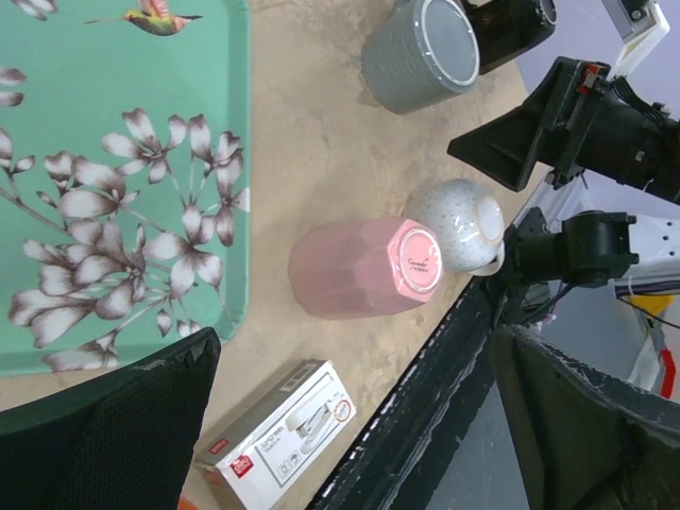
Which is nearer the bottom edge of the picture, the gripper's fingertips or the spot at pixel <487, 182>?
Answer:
the gripper's fingertips
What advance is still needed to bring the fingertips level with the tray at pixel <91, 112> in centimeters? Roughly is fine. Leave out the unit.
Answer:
18
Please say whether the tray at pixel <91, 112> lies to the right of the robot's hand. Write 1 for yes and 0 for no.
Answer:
0
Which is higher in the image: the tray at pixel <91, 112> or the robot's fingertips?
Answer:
the tray at pixel <91, 112>
